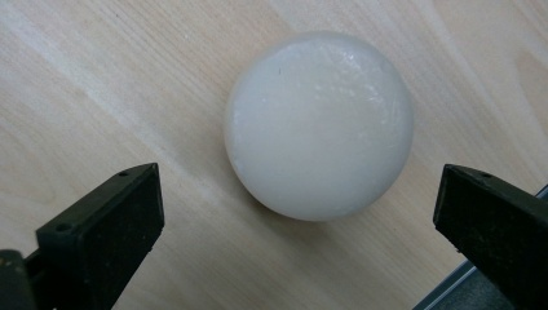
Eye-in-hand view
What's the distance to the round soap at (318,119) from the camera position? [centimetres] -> 9.0
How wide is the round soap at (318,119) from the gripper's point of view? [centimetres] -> 6.4
